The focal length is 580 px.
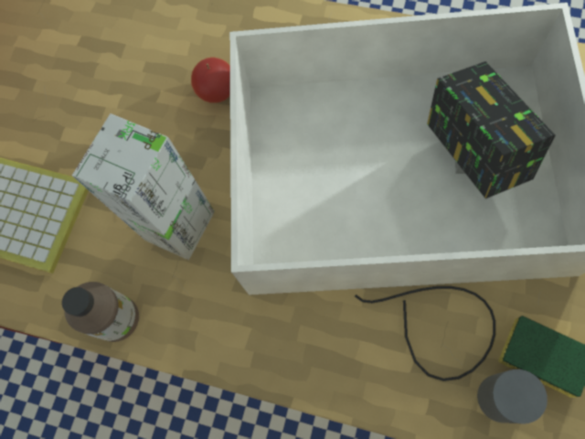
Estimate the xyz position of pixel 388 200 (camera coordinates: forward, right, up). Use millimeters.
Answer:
(739, 124, 24)

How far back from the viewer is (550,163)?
0.74m

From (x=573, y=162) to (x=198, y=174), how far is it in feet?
1.53

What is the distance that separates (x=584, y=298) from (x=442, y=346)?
0.584 feet

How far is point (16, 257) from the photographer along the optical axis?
29.29 inches

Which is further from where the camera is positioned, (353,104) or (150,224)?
(353,104)

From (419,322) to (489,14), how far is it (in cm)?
37.4

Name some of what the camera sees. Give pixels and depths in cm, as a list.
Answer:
- cylinder (512, 397): 58.5 cm
- box (488, 129): 62.3 cm
- sponge (546, 356): 64.2 cm

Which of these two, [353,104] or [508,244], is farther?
[353,104]

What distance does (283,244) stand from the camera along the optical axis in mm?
731

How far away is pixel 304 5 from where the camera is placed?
2.789ft

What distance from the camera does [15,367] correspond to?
141.3cm

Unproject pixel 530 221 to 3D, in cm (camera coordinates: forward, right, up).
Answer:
(71.5, 29.5, -0.3)

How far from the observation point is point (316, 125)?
2.564ft

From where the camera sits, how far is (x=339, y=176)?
75.5cm

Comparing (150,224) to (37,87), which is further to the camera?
(37,87)

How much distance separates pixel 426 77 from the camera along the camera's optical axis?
2.597ft

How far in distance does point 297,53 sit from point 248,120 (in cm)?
10.7
